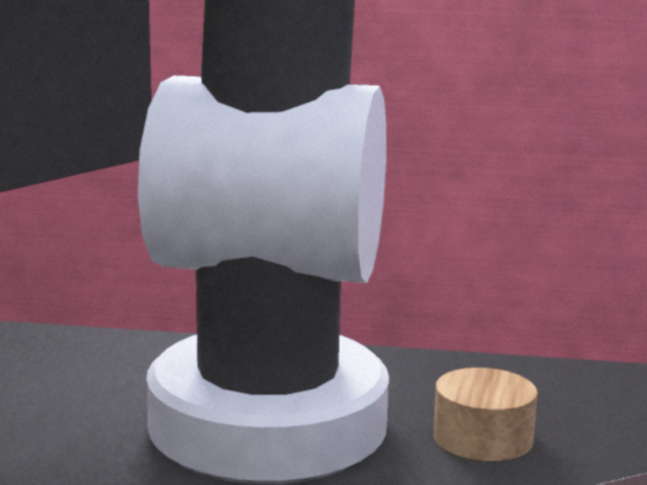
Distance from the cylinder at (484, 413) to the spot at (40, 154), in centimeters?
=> It comes to 26cm.
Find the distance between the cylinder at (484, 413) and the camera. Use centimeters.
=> It's about 56cm away.
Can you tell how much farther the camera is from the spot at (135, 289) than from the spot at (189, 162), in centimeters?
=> By about 52cm.
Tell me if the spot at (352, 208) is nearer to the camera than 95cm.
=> Yes
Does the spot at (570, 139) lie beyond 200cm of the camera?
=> No
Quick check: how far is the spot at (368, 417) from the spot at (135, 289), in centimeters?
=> About 52cm, straight-line.
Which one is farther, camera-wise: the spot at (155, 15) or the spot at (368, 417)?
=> Farther: the spot at (155, 15)
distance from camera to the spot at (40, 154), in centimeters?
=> Maybe 60cm.
